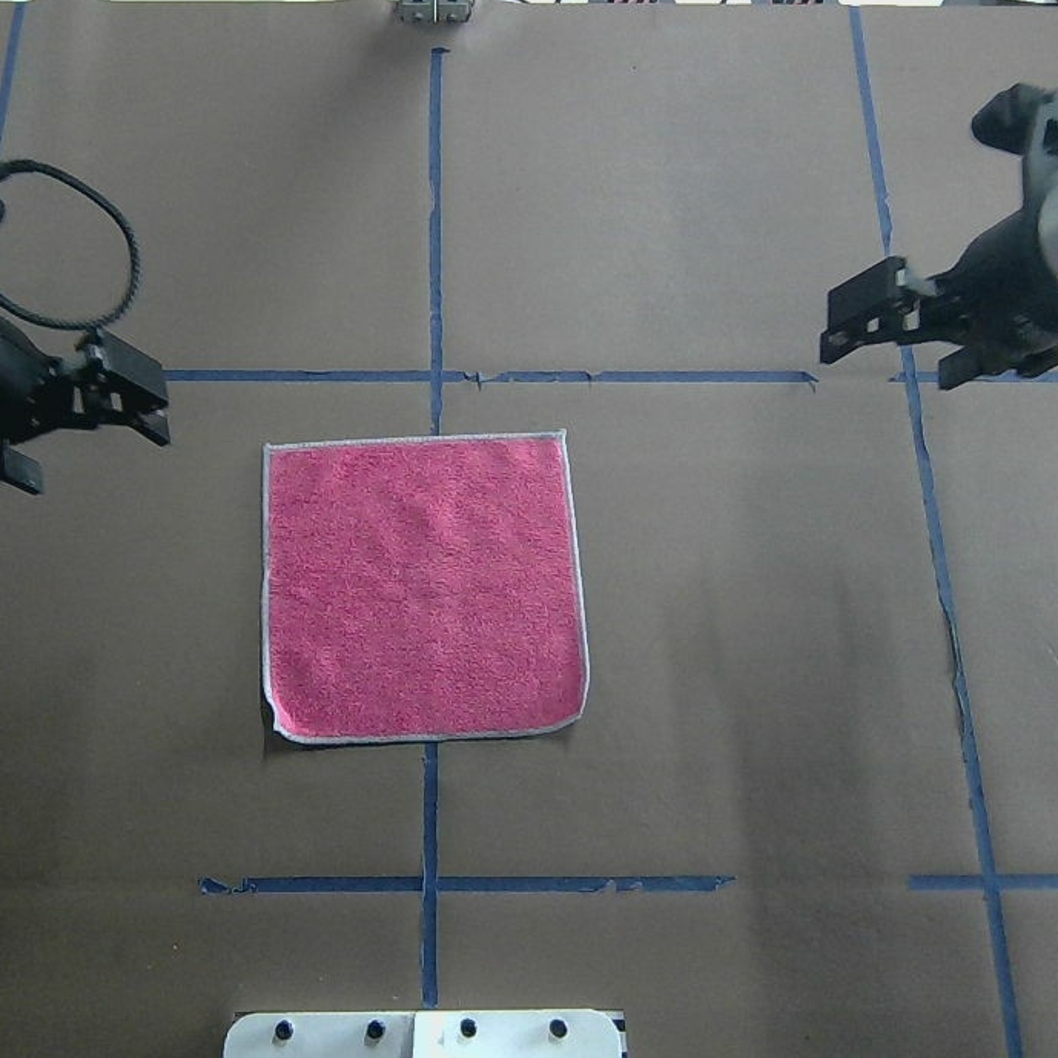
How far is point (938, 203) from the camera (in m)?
0.969
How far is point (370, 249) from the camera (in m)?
0.939
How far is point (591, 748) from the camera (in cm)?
79.1
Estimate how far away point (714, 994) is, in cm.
73.2
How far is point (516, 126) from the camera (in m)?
0.987
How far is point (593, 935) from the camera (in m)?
0.744
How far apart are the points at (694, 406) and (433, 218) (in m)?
0.284
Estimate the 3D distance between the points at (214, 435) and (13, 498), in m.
0.165
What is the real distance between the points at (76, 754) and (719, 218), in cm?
69.3
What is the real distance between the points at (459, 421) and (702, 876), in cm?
39.4
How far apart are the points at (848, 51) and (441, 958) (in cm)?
88.4
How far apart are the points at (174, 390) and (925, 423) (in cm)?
62.2
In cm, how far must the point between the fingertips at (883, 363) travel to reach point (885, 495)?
17.4
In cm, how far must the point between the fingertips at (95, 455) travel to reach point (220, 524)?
18.0
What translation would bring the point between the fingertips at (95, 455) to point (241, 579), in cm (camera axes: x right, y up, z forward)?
6.3, -9.0, 14.9
